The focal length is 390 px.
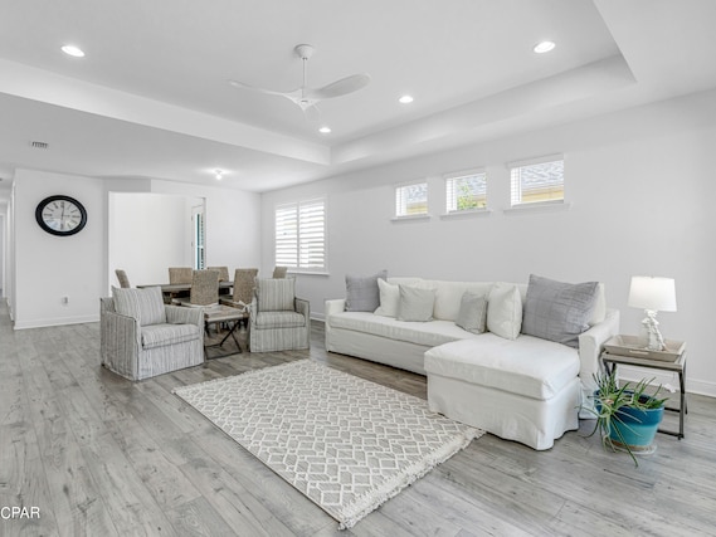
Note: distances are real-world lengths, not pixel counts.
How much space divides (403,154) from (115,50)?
336cm

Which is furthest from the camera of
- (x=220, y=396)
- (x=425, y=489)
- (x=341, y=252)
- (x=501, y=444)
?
(x=341, y=252)

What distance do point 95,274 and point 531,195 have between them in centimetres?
722

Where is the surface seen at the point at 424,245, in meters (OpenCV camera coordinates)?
(0.92, -0.32, 5.41)

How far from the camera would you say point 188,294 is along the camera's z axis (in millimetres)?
6679

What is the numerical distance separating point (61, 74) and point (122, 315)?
2.31 m

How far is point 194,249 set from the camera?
31.1 feet

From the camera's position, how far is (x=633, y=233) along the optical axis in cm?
373

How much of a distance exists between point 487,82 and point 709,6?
1.69m

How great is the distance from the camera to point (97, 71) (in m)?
3.44

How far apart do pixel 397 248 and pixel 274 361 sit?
2.46m

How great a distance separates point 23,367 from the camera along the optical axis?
411 cm

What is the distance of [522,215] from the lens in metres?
4.46

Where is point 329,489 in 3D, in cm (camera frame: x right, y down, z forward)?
(-15, 116, 203)

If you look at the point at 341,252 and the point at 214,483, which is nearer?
the point at 214,483

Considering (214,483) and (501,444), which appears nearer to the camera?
(214,483)

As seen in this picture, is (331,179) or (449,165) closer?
(449,165)

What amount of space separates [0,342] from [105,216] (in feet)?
8.61

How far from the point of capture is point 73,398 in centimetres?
327

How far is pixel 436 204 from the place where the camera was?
17.3 feet

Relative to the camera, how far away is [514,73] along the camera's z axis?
3.58 meters

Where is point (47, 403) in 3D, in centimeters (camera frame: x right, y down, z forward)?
(-255, 110, 315)

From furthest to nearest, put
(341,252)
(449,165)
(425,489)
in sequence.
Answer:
(341,252)
(449,165)
(425,489)
